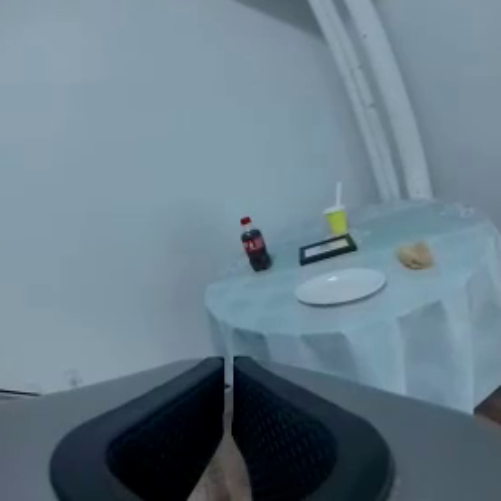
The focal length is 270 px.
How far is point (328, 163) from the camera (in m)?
1.294
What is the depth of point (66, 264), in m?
1.140
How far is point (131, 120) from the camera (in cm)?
113.1
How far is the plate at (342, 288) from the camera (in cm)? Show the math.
Actual span ≈ 17.9 cm
Edge pixels: (295, 294), (386, 279)
Apparent span = √((386 − 295)² + (294 − 279)²) = 92 px
Distance from the camera = focal length × actual span / apparent span = 270 × 17.9 / 92 = 52.5 cm
